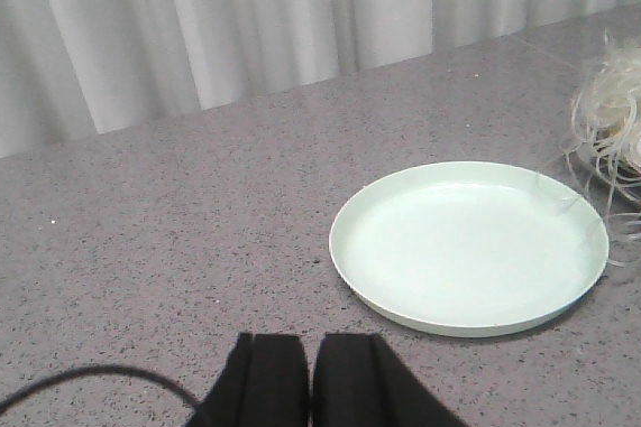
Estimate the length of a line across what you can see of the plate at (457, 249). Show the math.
Actual size ≈ 18.1 cm
Edge pixels: (330, 249), (607, 249)
Size in the image = 607 - 330 = 277 px
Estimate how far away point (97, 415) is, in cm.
33.4
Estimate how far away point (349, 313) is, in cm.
36.9
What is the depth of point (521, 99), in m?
0.586
